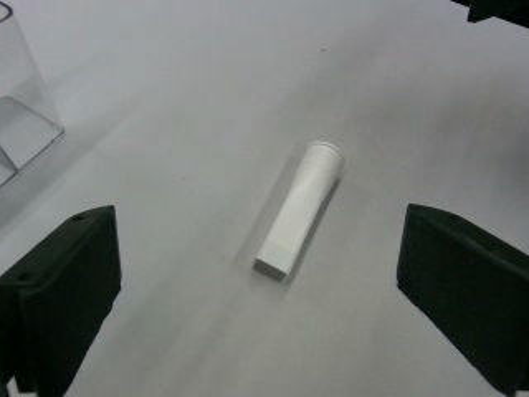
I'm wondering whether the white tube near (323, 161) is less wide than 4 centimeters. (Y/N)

Y

